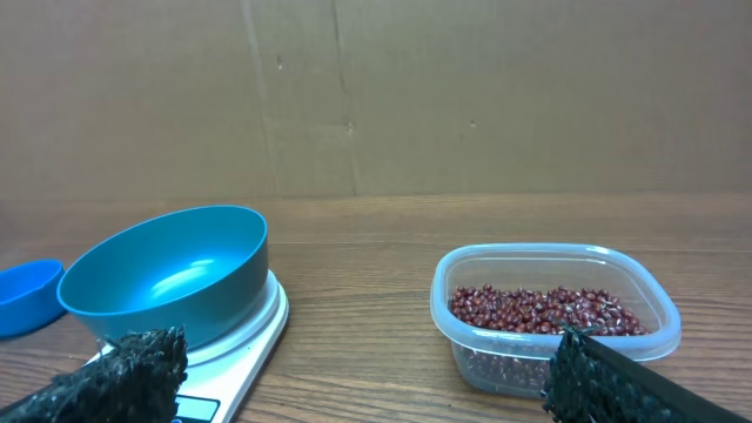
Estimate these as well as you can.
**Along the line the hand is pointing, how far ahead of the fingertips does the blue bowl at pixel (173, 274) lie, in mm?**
Around 257 mm

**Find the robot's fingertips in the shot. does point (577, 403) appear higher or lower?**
Lower

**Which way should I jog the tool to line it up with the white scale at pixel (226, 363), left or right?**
Left

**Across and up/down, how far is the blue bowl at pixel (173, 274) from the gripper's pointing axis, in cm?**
20.9 cm left, 15.4 cm down

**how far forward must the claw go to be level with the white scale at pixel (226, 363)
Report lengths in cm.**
Around 15.8 cm

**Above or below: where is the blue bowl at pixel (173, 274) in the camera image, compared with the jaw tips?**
Above

